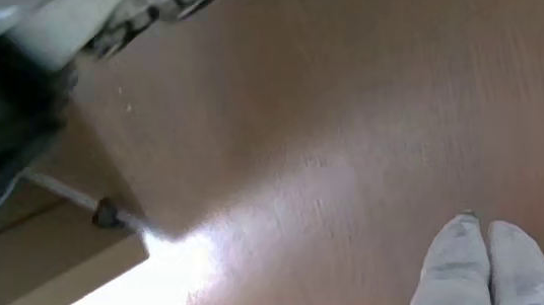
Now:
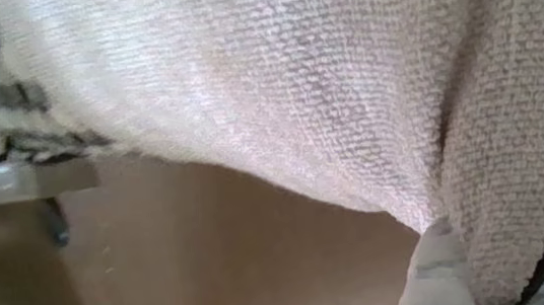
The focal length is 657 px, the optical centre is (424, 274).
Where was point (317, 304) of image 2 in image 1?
[356, 134]
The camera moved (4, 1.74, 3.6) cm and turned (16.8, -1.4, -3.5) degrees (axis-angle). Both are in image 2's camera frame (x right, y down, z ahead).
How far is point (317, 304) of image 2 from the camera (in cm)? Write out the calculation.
Same point in image 1: (356, 134)
Lens distortion: small
Corrected for the turn = (356, 134) rotated by (-16.8, 1.4, 3.5) degrees = (376, 326)
Shift in x = 376 - 317 = 59 px
Pixels from centre = 376 - 424 = -48 px
Depth = (focal length * move right - pixels from centre * move ahead) / shift = (657 * 4 - (-48) * 3.6) / 59 = (2628 - (-172.8)) / 59 = 2800.8 / 59 = 47.5 cm
